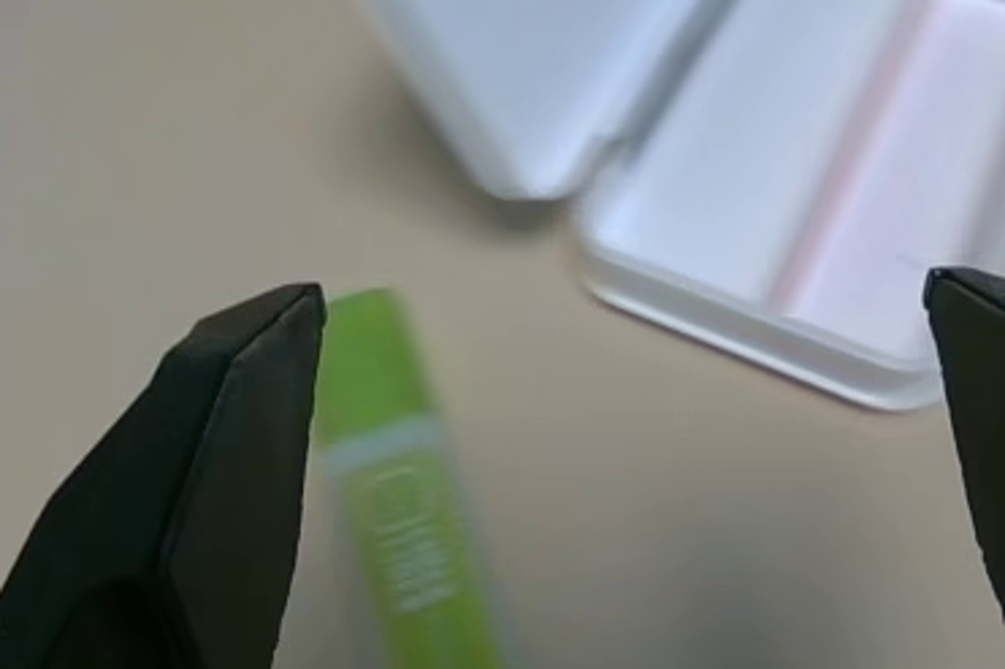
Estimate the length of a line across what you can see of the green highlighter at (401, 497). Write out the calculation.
Actual span: about 2.2 cm
Endpoints: (347, 512), (457, 483)
Span in the image = sqrt((457 - 347)^2 + (512 - 483)^2) = 114 px
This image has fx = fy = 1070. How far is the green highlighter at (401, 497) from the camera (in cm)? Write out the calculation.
Distance = focal length * actual span / span in the image = 1070 * 2.2 / 114 = 20.6 cm
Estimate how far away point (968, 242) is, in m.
0.239
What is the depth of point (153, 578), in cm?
7.6
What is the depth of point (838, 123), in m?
0.261
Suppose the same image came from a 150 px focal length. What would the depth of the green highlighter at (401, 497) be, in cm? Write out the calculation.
Distance = focal length * actual span / span in the image = 150 * 2.2 / 114 = 2.9 cm
